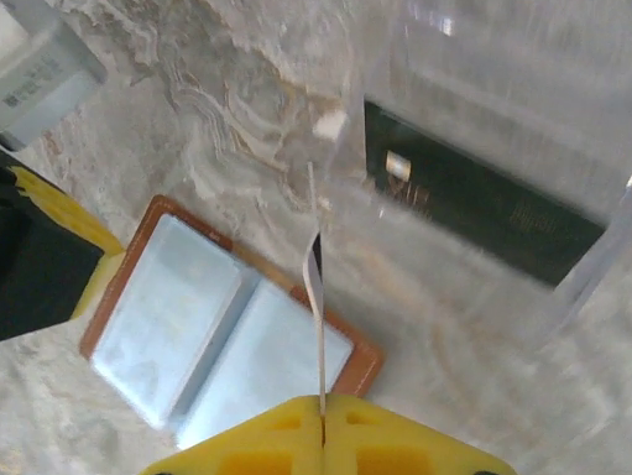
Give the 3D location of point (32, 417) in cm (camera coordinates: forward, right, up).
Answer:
(29.3, -17.3, -11.0)

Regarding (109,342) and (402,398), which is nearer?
(402,398)

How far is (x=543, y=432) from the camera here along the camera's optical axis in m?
0.193

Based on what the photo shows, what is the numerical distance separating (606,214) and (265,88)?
17.1cm

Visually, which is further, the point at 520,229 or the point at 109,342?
the point at 109,342

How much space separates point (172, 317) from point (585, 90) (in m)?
0.217

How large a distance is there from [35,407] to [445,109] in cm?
29.1

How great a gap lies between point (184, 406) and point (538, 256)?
17.6 centimetres

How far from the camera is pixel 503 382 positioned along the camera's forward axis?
0.200 m

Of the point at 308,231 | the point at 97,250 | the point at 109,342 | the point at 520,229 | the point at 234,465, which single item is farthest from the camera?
the point at 109,342

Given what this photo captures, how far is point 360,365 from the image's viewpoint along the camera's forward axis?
0.213 meters

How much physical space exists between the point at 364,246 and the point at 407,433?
0.512 ft

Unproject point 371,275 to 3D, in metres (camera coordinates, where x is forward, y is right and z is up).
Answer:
(0.225, 0.026, -0.017)

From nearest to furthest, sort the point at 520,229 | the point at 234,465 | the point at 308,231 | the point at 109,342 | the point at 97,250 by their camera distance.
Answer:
the point at 234,465, the point at 520,229, the point at 97,250, the point at 308,231, the point at 109,342

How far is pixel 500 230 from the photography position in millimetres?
183

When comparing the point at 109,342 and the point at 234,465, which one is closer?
the point at 234,465

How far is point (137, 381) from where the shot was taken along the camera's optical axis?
0.252 m

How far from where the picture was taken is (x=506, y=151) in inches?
8.18

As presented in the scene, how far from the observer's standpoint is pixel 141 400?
24.9 centimetres

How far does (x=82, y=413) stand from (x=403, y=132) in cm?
24.1

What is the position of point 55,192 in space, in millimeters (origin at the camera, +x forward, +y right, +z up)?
(221, -120, 21)

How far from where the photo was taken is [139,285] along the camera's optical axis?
26.1 centimetres

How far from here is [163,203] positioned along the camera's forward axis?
26.7cm
